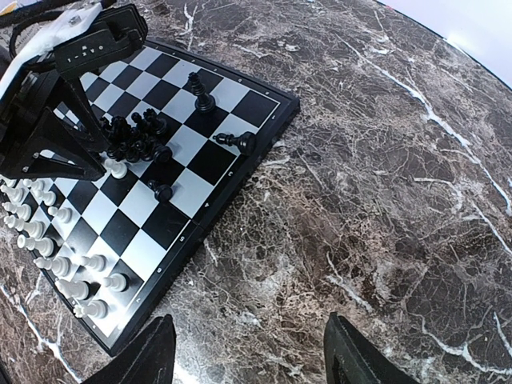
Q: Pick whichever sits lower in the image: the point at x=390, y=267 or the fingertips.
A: The fingertips
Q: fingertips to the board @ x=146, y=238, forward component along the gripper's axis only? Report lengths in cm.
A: 11.5 cm
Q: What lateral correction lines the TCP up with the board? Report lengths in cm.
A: Left by 8.5 cm
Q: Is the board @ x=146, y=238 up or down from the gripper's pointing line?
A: Down
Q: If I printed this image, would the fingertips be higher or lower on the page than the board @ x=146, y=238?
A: Lower
